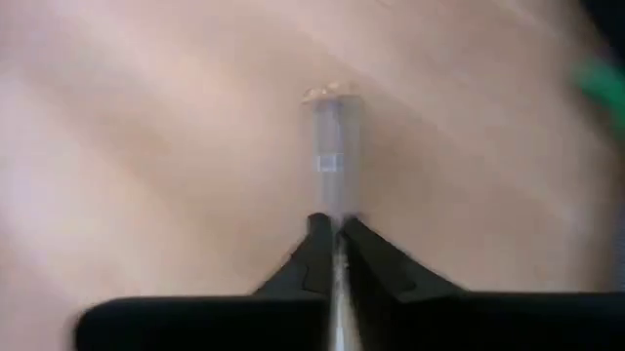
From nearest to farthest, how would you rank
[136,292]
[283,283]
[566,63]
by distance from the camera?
1. [283,283]
2. [566,63]
3. [136,292]

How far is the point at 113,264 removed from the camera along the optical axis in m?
0.138

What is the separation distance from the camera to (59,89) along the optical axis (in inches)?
5.45

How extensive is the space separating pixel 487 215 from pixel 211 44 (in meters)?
0.121

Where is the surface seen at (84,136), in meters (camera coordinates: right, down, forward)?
(-0.098, -0.018, 0.137)

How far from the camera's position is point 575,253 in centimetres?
10.6

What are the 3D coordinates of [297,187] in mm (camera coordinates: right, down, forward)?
(-5, 4, 122)

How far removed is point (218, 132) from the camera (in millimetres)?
126

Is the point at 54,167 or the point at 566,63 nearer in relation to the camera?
the point at 566,63

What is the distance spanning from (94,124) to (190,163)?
48 millimetres

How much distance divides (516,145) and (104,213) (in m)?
0.164

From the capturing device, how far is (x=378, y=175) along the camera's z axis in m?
0.116

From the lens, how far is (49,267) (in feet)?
0.473

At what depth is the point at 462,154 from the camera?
110 millimetres

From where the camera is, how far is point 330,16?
0.116 meters

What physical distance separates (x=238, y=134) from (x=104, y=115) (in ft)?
0.201

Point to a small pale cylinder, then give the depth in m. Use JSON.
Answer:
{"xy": [332, 155], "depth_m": 0.119}

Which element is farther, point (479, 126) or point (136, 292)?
point (136, 292)
